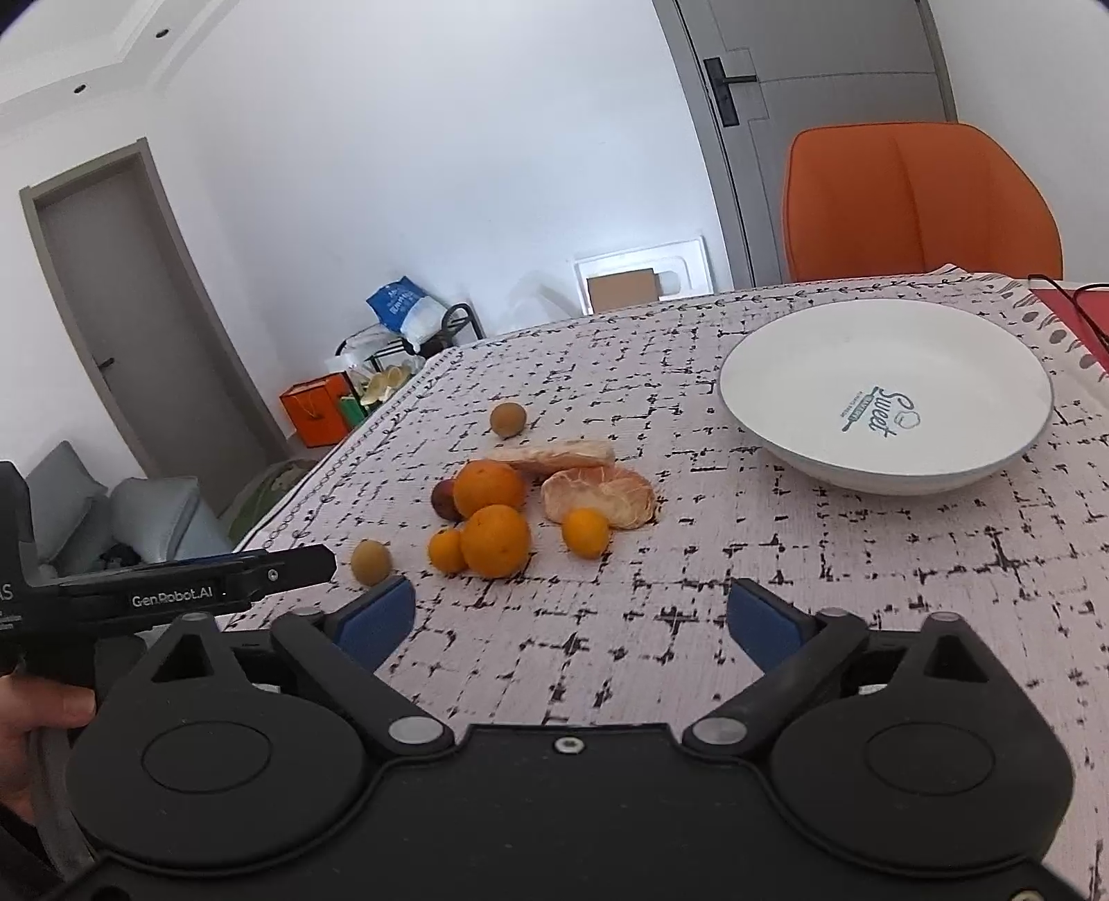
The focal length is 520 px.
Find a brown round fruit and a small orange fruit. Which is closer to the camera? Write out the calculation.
Brown round fruit: pixel (510, 417), depth: about 38.0 cm
Small orange fruit: pixel (587, 533), depth: about 25.7 cm
Compare the depths: 25.7 < 38.0
Answer: small orange fruit
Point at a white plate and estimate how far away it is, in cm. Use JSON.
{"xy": [868, 396], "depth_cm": 28.6}
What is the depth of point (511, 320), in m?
1.756
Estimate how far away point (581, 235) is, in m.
1.700
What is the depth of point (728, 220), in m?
1.503
